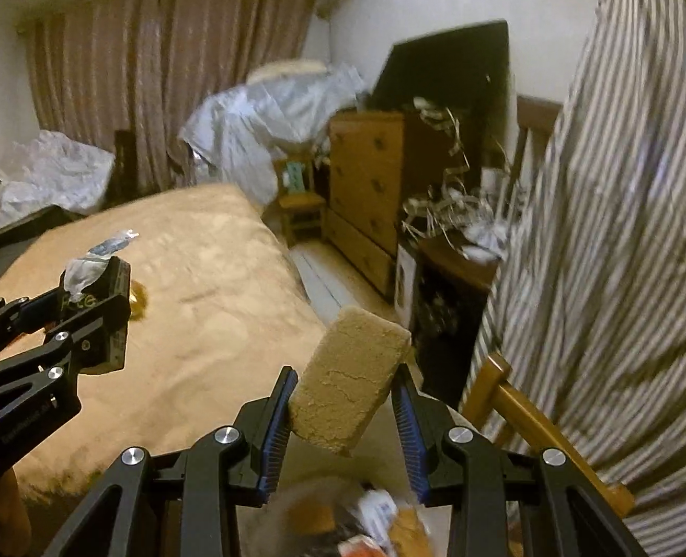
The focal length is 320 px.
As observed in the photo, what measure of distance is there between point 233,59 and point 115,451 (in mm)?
2824

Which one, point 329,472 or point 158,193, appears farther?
point 158,193

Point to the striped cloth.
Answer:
(634,260)

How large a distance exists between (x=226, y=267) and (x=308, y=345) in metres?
0.302

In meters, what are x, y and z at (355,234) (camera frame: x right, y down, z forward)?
(0.062, -0.223, 1.606)

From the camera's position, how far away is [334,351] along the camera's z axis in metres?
0.107

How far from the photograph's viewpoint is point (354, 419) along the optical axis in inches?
3.87

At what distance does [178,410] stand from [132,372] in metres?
0.106

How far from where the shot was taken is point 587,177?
1.415 feet

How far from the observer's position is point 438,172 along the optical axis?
112.2 cm

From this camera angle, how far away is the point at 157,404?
30.4cm

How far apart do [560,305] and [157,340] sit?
0.685 meters

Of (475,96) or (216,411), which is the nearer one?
(216,411)

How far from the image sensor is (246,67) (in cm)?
218.2

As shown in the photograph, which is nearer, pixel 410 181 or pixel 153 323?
pixel 153 323

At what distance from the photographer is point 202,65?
6.572 feet

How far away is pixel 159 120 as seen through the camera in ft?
6.671

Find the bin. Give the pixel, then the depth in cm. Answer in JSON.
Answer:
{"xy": [346, 553], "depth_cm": 24.9}

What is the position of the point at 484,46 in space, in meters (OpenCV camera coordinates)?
(0.573, -0.953, 0.954)
